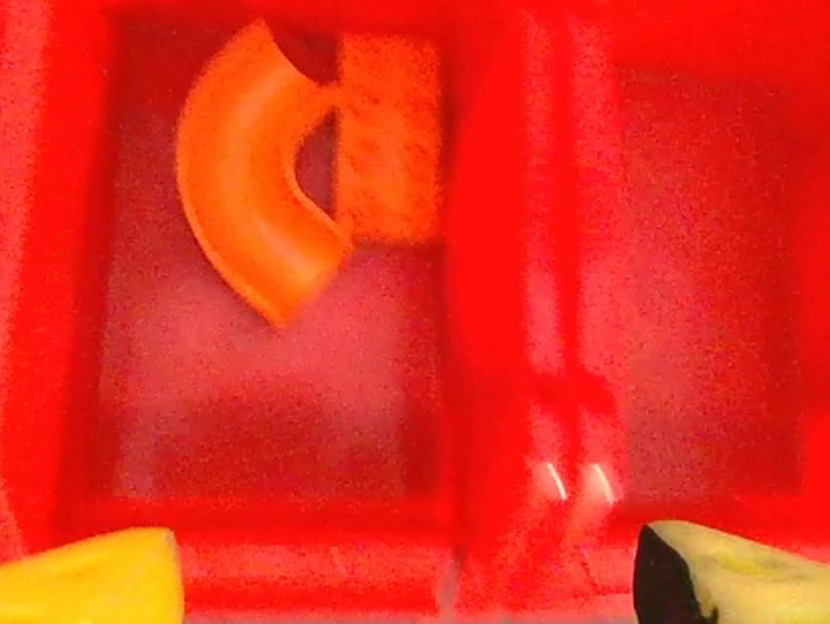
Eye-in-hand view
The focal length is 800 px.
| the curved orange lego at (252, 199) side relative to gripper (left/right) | Left |
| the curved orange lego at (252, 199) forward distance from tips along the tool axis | 14 centimetres |
